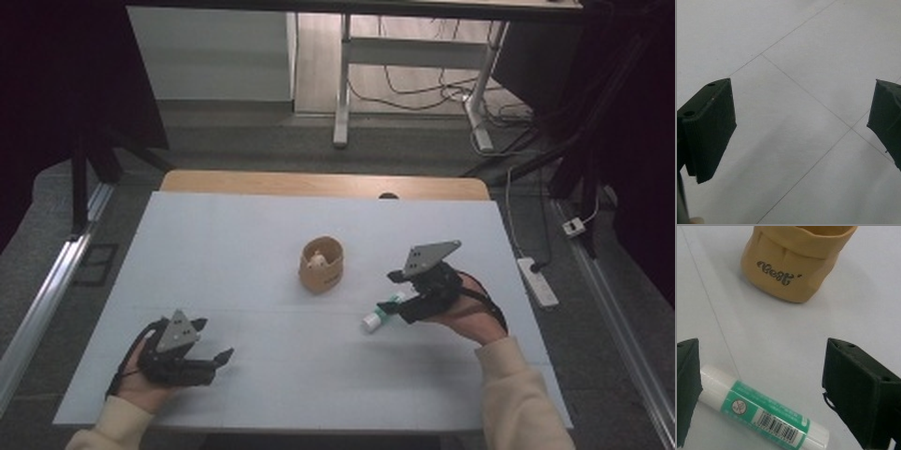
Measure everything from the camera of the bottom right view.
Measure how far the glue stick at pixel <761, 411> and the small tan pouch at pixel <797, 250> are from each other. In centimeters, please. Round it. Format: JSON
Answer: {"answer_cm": 12}
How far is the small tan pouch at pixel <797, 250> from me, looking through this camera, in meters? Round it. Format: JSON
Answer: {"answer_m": 0.18}
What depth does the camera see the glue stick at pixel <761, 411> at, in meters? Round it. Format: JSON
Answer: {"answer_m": 0.15}
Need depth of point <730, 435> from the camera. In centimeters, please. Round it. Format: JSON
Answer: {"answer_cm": 16}
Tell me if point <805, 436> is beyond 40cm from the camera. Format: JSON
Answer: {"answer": false}
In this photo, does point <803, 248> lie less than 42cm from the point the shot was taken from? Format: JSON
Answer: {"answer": true}
